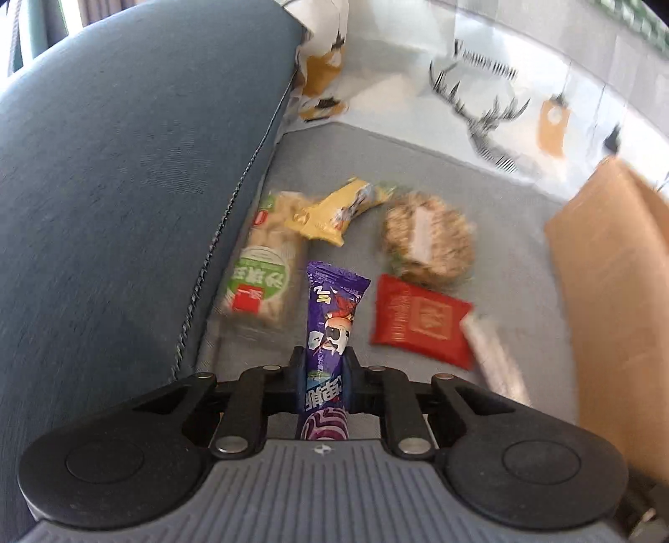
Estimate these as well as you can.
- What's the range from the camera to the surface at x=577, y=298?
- Depth: 9.0 in.
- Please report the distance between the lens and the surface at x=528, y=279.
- 10.1 in, roughly.
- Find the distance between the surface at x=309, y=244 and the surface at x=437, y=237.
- I get 3.9 in.
